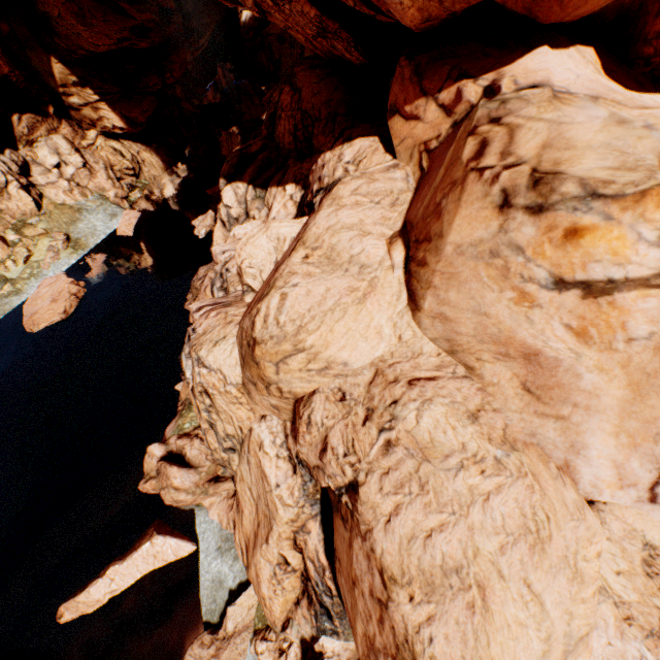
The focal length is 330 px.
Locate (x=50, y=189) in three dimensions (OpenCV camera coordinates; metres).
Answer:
(-23.31, -11.72, 27.47)

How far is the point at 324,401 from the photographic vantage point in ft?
22.6

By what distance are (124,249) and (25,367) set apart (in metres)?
11.0

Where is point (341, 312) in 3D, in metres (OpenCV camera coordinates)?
(0.27, -0.38, 7.39)

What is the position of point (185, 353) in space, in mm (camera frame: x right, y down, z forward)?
(-4967, 795, 11312)

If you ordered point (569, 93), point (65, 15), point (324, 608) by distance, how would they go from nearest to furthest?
1. point (569, 93)
2. point (324, 608)
3. point (65, 15)

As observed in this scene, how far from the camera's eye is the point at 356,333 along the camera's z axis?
729 centimetres

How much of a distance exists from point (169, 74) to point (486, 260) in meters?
36.6

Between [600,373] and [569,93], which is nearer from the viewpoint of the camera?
[600,373]

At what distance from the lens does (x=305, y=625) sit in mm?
8984

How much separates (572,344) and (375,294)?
148 inches

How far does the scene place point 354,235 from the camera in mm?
8359

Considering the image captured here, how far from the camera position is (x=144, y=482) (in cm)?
1405

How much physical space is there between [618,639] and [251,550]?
925 cm

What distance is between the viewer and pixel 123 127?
1181 inches

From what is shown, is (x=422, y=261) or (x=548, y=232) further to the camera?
(x=422, y=261)

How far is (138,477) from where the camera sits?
14336 mm

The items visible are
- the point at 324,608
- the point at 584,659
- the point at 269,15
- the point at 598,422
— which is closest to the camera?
the point at 584,659

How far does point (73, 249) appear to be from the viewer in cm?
2636

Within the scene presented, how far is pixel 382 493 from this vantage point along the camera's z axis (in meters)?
5.41

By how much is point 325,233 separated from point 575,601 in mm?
8079

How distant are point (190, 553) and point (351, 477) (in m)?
10.2

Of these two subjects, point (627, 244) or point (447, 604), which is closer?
point (447, 604)
